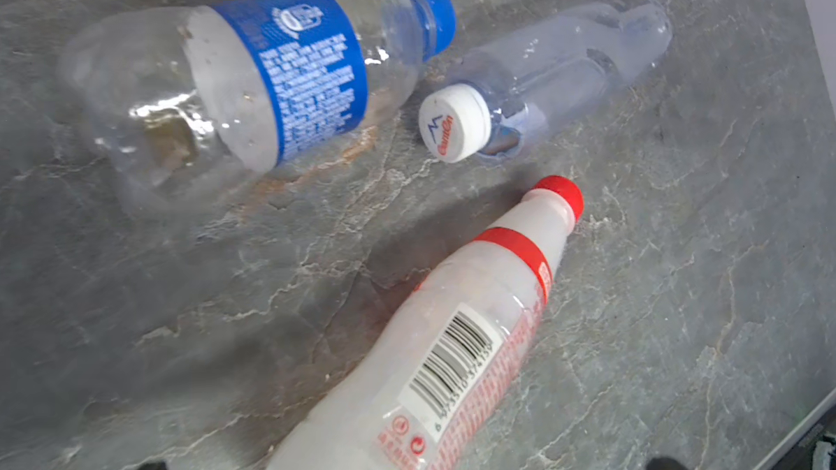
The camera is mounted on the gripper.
### To tow the blue-capped bottle @ 211,91 further from the centre of the photo, which side of it should the rope be tied to, right or left?
left

### If someone pokes the left side of the blue-capped bottle @ 211,91 from the camera's perspective, does it slide closer or farther with respect to the white cap @ 453,117?
closer

### If the two objects were slid sideways until they lined up along the camera's line of sight, which would be blocked from view, the blue-capped bottle @ 211,91 or the white cap @ 453,117?
the white cap

### If this were one lens of a stereo pair, which would show the smaller disparity between left and right images: the blue-capped bottle @ 211,91 or the white cap @ 453,117?
the white cap

